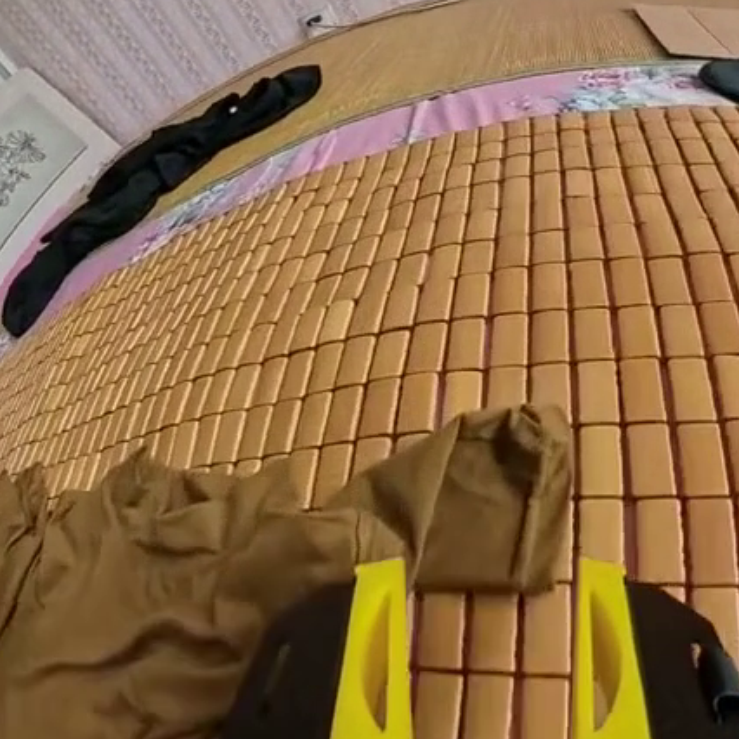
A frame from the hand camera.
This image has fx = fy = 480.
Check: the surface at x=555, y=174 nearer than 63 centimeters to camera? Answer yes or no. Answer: Yes
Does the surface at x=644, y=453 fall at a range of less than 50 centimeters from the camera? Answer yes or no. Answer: Yes
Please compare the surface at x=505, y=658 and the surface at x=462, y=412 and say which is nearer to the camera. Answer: The surface at x=505, y=658
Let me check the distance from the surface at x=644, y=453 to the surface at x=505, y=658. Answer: About 12.8 centimeters
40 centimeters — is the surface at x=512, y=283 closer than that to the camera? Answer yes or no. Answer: Yes
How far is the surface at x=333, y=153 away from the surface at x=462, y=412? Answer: About 50.3 centimeters
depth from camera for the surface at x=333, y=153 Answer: About 66.3 centimeters
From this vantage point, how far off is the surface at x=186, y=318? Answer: About 54.7 centimeters
